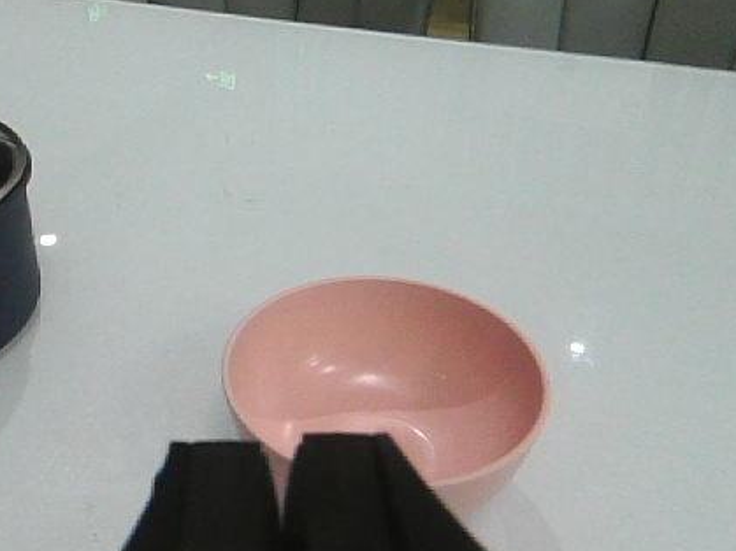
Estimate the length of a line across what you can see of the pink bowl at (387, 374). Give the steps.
Physical size: about 13.0 cm
Edge pixels: (224, 379), (546, 412)
Apparent size = sqrt((546 - 224)^2 + (412 - 379)^2) = 324 px
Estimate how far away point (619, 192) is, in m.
0.603
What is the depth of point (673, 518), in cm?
36.2
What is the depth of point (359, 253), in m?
0.541
